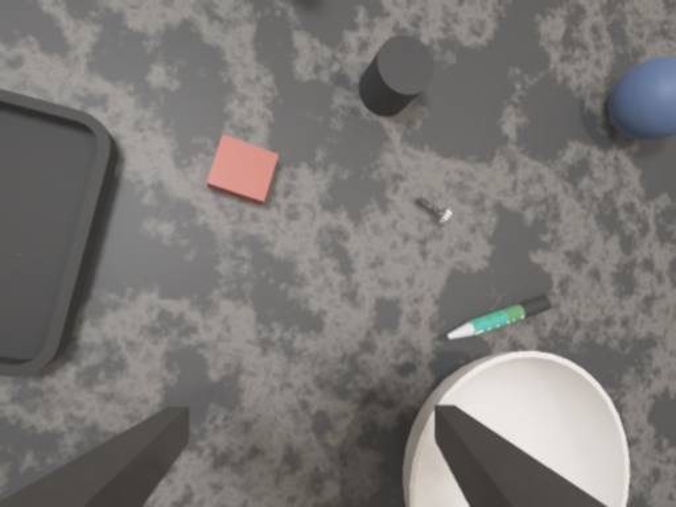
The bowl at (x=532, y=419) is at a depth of 11.5 in.
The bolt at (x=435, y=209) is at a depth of 11.1 in.
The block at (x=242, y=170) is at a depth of 9.6 in.
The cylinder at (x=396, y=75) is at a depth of 9.8 in.
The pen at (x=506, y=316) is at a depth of 11.4 in.
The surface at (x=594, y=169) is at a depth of 12.8 in.
